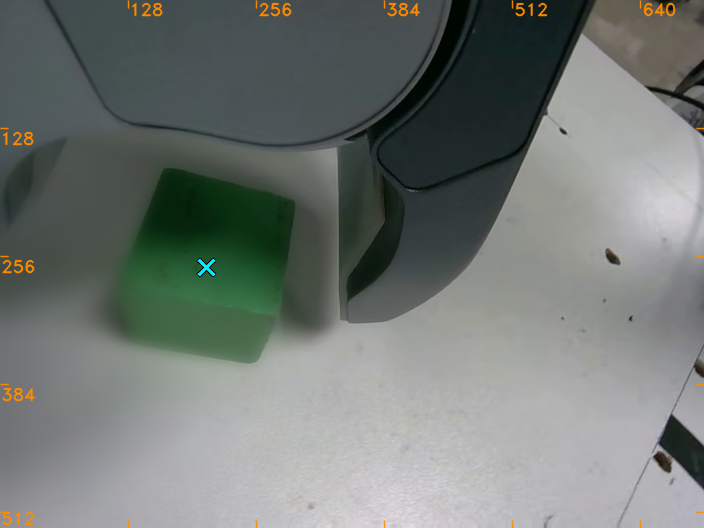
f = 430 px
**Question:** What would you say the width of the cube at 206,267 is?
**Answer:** 4 cm

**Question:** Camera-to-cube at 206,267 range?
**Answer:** 10 cm

